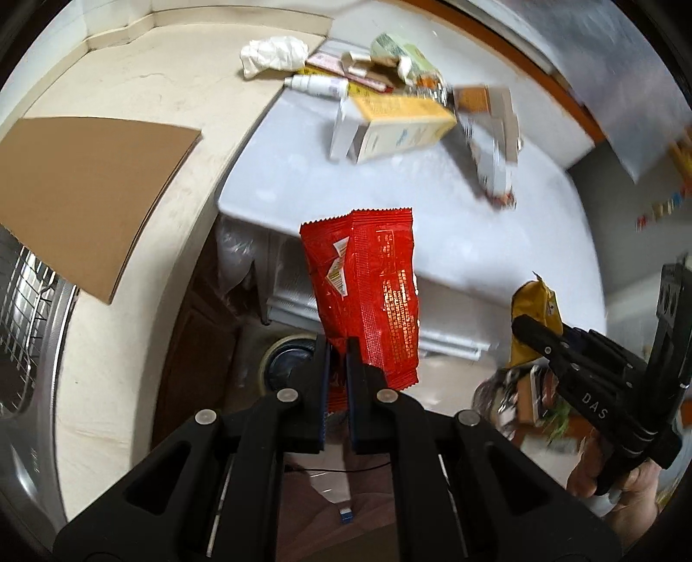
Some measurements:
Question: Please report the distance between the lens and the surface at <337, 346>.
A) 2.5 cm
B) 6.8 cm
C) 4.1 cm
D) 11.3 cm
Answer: D)

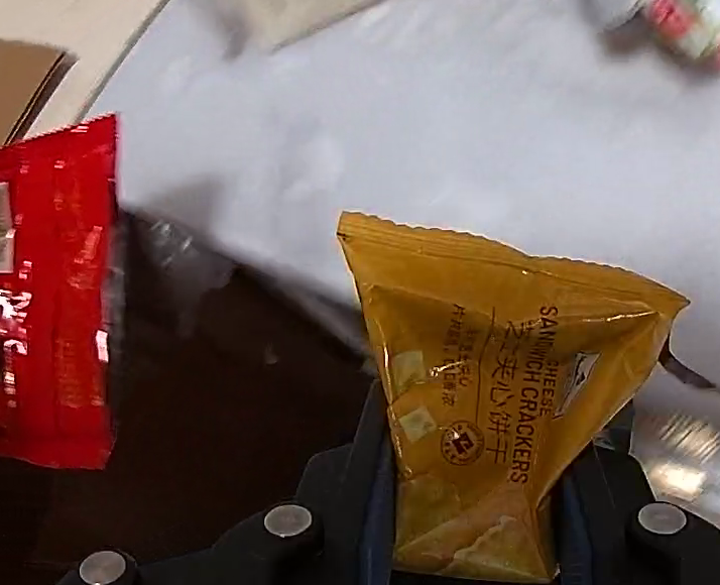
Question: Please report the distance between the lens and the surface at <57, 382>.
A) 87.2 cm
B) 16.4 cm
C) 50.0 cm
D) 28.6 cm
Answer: B)

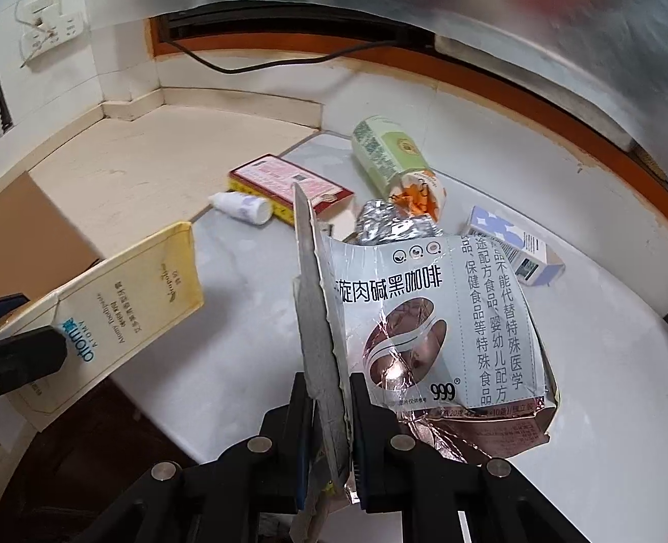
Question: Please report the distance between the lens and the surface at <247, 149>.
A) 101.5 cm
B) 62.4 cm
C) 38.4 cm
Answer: C)

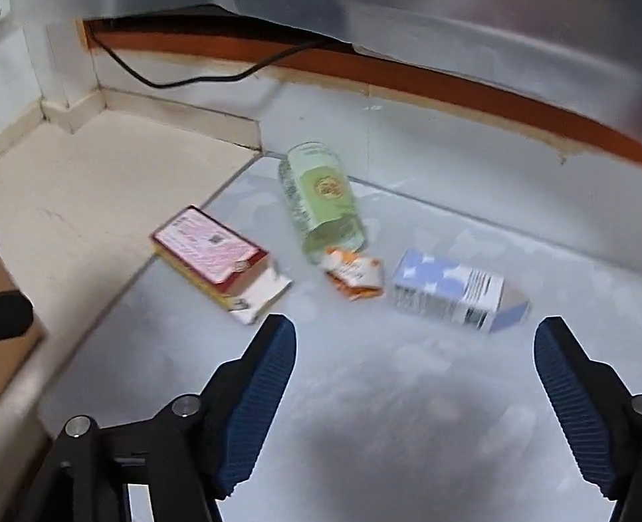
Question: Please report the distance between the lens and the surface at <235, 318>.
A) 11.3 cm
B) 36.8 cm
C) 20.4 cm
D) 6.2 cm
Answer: B)

